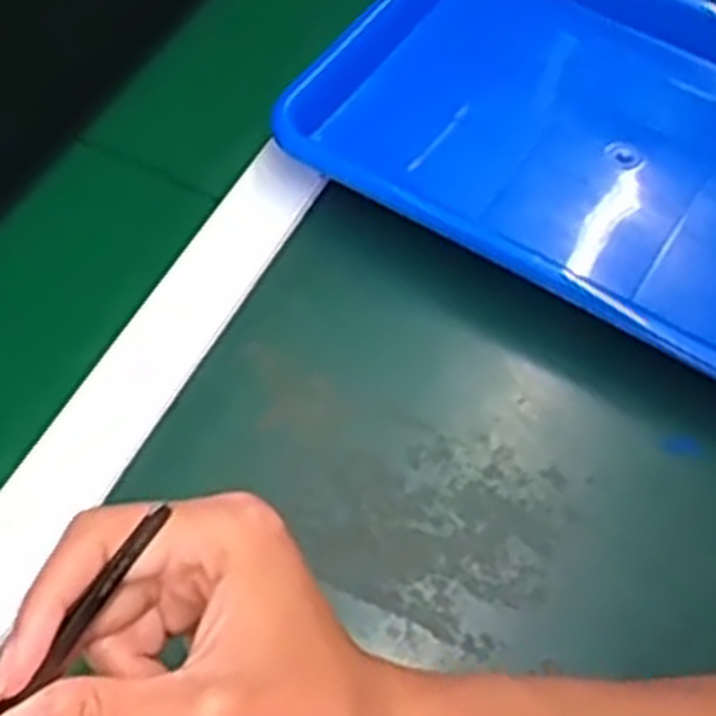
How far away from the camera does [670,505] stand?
519 millimetres

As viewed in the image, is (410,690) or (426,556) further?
(426,556)

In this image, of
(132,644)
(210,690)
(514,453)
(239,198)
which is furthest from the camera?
(239,198)

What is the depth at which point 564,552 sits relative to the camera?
1.643ft

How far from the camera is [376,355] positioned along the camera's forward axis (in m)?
0.545

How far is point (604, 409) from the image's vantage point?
1.832ft

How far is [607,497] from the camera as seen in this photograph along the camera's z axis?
1.699 feet

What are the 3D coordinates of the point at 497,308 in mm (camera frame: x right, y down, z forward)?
(68, -24, 568)

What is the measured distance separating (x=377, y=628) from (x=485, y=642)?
4.4 cm

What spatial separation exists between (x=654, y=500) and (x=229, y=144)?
287 millimetres

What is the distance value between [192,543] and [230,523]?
0.013 meters

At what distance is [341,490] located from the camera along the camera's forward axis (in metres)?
0.508

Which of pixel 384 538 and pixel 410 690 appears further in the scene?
pixel 384 538

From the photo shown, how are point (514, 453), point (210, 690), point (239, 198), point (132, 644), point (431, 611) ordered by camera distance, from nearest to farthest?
1. point (210, 690)
2. point (132, 644)
3. point (431, 611)
4. point (514, 453)
5. point (239, 198)

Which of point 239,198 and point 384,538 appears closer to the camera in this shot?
point 384,538

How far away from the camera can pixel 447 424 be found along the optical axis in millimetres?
530

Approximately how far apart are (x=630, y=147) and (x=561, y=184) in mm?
51

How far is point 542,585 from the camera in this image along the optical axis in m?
0.492

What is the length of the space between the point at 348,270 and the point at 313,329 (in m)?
0.039

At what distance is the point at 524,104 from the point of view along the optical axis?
0.648 m

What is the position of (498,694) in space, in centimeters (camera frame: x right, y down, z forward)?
(4.4, 10.7, 36.6)

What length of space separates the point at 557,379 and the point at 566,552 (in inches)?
3.82

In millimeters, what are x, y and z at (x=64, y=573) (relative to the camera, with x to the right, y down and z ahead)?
(-83, 61, 317)
